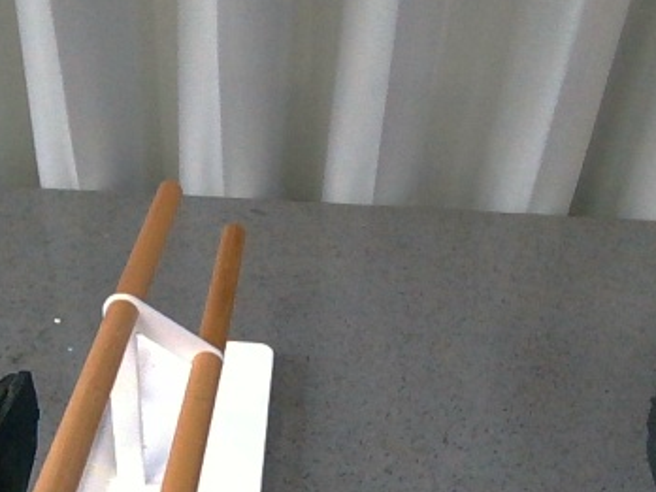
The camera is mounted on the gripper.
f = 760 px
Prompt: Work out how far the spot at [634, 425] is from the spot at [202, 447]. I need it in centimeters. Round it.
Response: 32

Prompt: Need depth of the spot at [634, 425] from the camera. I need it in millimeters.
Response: 511

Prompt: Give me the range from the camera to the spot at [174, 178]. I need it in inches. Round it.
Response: 29

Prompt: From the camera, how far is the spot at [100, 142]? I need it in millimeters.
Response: 694

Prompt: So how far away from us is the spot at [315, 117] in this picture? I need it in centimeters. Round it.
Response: 71

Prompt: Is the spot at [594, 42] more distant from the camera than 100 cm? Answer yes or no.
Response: No

